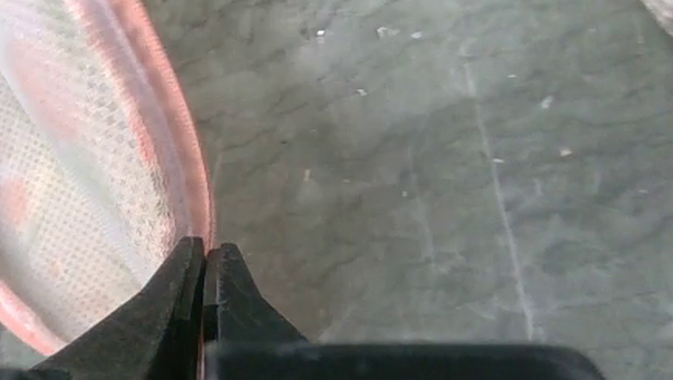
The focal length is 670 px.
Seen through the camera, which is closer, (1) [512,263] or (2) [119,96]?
(2) [119,96]

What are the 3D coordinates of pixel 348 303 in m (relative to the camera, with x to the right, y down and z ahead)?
(0.003, 0.035, 0.213)

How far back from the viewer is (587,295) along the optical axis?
0.195 m

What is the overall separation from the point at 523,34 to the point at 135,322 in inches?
6.08

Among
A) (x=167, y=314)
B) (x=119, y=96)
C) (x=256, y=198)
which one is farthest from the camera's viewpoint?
(x=256, y=198)

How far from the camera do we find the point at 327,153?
219 mm

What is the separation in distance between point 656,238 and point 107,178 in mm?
146

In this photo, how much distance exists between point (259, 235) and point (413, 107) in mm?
65

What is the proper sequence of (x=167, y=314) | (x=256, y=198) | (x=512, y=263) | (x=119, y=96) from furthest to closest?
(x=256, y=198), (x=512, y=263), (x=119, y=96), (x=167, y=314)

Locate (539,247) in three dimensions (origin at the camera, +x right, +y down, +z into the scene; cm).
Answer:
(5.6, 1.6, 20.0)

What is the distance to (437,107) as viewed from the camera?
0.212 metres

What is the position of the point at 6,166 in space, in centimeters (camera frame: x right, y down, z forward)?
(-13.2, -1.0, 25.3)

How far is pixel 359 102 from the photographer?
21.8cm

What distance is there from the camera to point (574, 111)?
201 millimetres

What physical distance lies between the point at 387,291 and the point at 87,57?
0.369ft

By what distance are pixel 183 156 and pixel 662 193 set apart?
12.8cm

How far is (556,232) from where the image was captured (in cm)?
19.9

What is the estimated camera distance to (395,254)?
21.0 centimetres

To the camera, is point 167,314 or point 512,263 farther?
point 512,263

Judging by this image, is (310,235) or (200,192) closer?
(200,192)

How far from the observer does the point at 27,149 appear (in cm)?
25.1

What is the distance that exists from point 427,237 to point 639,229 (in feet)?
0.183

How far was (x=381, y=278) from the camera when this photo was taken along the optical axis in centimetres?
21.1
